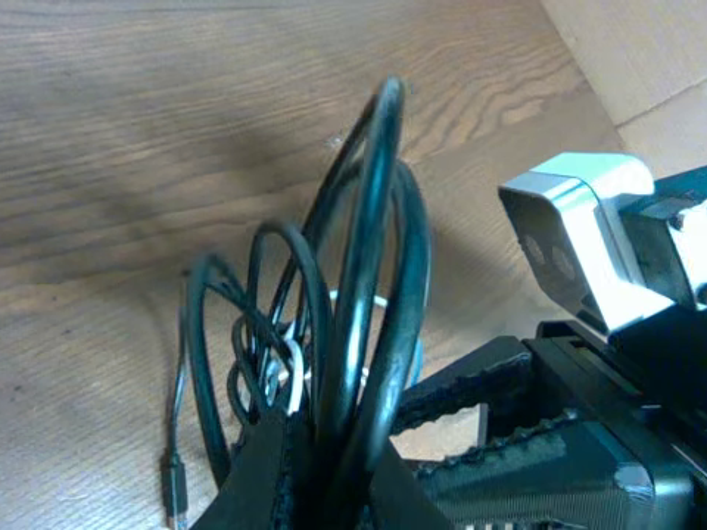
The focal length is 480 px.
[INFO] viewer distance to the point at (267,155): 39.2 centimeters
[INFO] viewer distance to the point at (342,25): 49.7 centimeters
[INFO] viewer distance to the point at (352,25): 50.6 centimeters
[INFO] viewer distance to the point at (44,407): 25.5 centimeters
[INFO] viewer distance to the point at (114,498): 26.0 centimeters
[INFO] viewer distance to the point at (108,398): 27.4 centimeters
